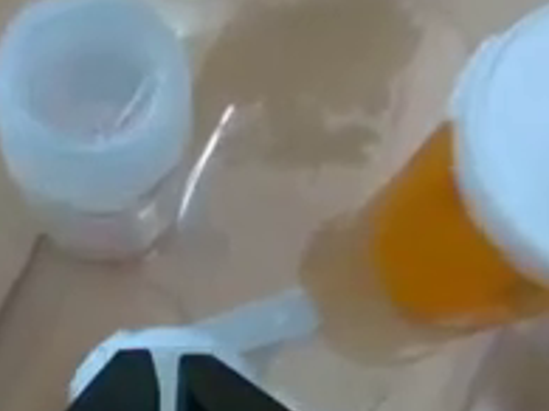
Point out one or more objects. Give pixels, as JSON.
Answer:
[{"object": "tiny clear bottle", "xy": [85, 97]}]

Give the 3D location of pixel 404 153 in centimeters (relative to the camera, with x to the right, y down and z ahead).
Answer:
(2.7, -1.1, 21.5)

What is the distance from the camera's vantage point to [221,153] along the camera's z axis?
0.210 m

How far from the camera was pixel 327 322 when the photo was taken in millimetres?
203

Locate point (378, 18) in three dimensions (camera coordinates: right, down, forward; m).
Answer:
(0.023, -0.043, 0.223)

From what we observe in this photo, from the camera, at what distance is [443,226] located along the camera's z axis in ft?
0.538

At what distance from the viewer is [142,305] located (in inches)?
7.81

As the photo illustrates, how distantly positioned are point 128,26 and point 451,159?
54 millimetres

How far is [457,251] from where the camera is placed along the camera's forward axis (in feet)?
0.543

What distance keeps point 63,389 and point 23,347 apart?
1.3 centimetres

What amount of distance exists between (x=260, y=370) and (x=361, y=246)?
0.035m

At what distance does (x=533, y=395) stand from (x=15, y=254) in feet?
0.376

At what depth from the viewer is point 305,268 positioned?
0.674ft

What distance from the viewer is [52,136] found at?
0.443ft

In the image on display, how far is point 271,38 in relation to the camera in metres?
0.218
